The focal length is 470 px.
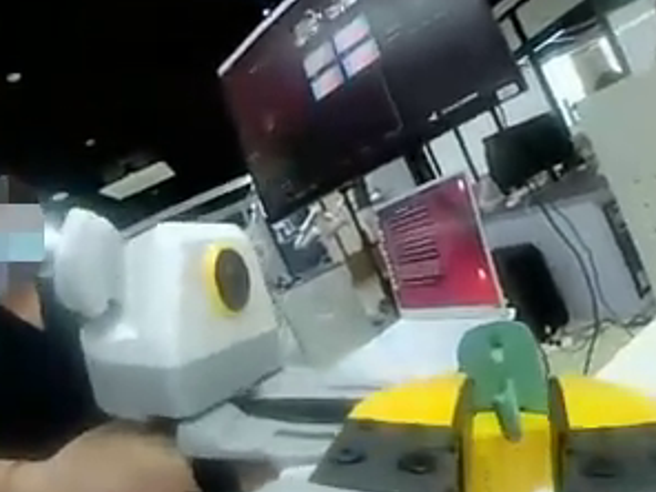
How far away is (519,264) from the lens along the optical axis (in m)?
2.514

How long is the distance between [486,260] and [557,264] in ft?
6.747

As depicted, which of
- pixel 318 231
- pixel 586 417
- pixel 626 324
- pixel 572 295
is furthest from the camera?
pixel 318 231

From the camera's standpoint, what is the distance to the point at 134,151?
5205 mm

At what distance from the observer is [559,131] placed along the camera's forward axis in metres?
2.887

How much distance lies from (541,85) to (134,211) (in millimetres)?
5433

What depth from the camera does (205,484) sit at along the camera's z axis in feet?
0.461

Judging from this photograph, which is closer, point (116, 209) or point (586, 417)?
point (586, 417)

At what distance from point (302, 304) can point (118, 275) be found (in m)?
4.608

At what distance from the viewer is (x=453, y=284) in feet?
2.633

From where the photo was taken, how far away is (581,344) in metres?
2.228

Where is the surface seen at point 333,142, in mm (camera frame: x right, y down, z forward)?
(7, -174, 797)

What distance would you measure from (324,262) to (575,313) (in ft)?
10.301

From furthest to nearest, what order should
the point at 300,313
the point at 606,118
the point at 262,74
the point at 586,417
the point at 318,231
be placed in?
1. the point at 318,231
2. the point at 300,313
3. the point at 262,74
4. the point at 606,118
5. the point at 586,417

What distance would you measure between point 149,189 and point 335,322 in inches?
133.14

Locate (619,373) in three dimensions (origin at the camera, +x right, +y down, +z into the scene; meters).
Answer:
(0.386, 0.199, 0.553)

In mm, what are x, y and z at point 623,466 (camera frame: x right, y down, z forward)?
(42, 38, 59)

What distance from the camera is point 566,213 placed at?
91.25 inches

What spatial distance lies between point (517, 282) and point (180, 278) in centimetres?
263.1

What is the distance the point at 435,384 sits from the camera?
0.320 feet

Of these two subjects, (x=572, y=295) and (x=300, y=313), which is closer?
(x=572, y=295)

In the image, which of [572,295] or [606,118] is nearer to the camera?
[606,118]

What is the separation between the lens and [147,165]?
5.759 metres
